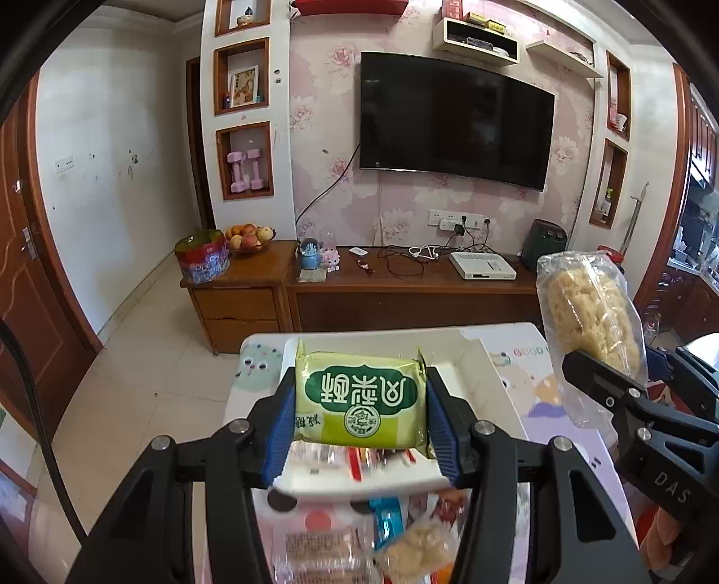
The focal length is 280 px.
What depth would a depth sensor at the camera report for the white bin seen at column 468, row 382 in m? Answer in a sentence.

Its depth is about 0.431 metres.

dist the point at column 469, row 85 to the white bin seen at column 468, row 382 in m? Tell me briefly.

About 1.321 metres apart.

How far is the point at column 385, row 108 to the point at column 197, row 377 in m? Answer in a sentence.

It's about 1.570 metres.

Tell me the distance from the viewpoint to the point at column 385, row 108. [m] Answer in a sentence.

Its depth is about 1.026 metres.

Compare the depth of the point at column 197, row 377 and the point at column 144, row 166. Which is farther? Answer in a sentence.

That's the point at column 144, row 166.

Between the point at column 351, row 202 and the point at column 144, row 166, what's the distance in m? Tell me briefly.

roughly 1.810 metres

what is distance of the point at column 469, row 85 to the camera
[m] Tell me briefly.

0.925 metres, roughly.

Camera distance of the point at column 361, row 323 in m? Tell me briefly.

Somewhere near 1.352 metres.

